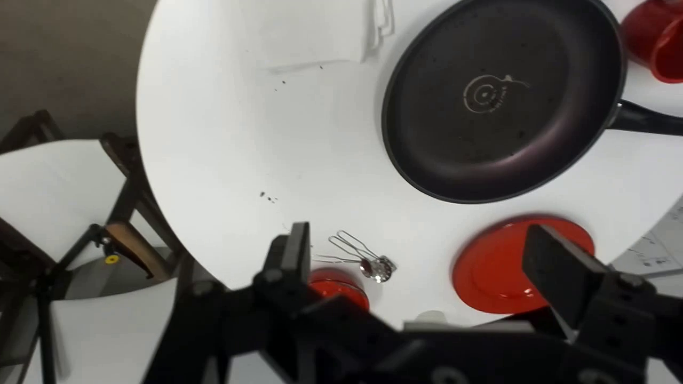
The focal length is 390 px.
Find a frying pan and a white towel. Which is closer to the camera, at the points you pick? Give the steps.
Frying pan: pixel (501, 105), depth ≈ 56.5 cm
White towel: pixel (304, 32), depth ≈ 48.9 cm
Compare the depths: 48.9 < 56.5
Closer to the camera: white towel
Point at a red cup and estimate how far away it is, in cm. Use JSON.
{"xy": [653, 23], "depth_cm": 46.6}
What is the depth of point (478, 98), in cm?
55.8
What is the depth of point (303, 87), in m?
0.55
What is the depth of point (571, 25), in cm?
49.3
